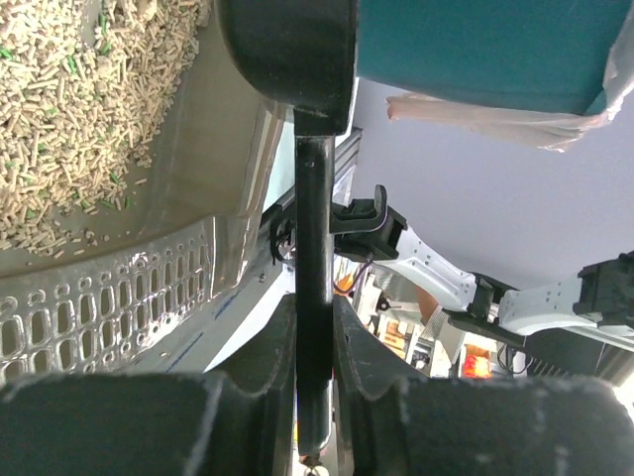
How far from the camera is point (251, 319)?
1.715 feet

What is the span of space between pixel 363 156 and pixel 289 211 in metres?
0.380

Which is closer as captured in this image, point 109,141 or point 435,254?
point 109,141

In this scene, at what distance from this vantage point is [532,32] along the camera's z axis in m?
0.228

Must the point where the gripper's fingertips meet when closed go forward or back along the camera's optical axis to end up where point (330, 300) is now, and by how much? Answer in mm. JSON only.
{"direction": "back", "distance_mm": 32}

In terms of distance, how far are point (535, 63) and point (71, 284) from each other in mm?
281

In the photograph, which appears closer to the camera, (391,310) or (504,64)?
(504,64)

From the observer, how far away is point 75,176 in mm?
206

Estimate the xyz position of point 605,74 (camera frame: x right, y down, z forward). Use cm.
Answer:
(16.5, -9.6, 22.2)

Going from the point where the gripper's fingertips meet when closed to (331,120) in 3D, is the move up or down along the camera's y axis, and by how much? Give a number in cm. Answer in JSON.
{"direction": "up", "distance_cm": 4.9}

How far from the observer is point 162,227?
0.926ft

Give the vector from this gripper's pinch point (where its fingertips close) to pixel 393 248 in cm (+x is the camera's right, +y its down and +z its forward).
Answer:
(10.5, -0.8, 39.8)

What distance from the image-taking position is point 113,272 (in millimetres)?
172

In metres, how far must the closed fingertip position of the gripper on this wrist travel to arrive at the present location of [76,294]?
0.097

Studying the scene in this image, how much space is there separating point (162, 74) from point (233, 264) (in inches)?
5.00

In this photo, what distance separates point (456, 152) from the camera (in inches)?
30.66

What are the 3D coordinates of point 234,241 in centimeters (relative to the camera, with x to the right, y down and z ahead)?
(-5.5, 0.0, 24.9)

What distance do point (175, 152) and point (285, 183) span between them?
0.849 ft

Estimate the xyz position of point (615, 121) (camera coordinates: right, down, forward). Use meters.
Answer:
(0.501, -0.203, 0.651)

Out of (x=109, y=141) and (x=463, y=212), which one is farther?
(x=463, y=212)

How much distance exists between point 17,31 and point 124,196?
108 millimetres

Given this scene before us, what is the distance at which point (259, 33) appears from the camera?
0.079m

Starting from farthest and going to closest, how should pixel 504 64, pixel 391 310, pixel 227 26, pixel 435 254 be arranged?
pixel 391 310, pixel 435 254, pixel 504 64, pixel 227 26

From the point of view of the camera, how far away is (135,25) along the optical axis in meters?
0.209

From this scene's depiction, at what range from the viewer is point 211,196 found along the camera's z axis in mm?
267

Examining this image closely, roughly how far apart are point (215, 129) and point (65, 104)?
0.297 ft

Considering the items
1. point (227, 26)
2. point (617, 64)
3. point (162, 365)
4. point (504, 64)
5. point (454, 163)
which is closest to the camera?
point (227, 26)
